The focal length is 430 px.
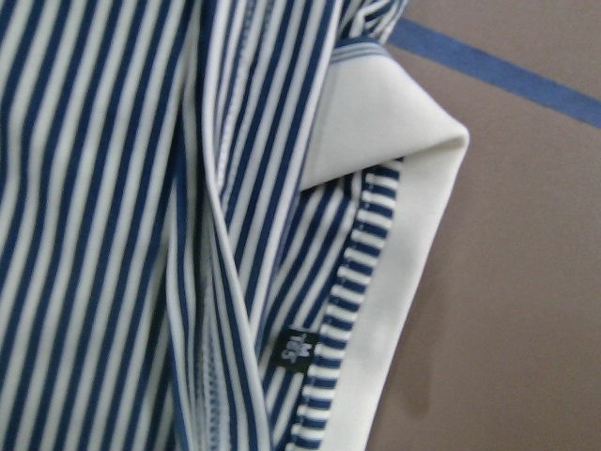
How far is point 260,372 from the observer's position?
0.143 metres

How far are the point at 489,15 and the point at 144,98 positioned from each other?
0.122 metres

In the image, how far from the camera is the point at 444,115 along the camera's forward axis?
0.446 feet

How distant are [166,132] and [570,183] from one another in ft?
0.498

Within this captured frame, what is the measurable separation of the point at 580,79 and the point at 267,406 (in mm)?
166

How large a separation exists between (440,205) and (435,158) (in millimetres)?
16

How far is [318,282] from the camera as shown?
0.142 m

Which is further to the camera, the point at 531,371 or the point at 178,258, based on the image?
the point at 531,371

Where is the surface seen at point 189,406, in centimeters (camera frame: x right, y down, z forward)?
(-3.4, 5.4, 13.0)

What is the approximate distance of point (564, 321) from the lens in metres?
0.177

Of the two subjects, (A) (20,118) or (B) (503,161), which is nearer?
(A) (20,118)

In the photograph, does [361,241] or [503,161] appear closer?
[361,241]

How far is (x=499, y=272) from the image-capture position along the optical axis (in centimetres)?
16.6

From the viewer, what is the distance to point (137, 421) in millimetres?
132

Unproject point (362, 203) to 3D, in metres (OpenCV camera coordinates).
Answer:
(0.020, -0.007, 0.140)

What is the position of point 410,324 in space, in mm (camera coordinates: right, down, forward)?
(40, 37, 160)

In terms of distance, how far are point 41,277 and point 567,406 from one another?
0.203 metres

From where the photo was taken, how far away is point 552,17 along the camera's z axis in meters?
0.161

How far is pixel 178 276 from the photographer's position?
127 mm

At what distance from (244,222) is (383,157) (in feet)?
0.157

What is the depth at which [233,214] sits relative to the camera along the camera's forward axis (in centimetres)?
13.1
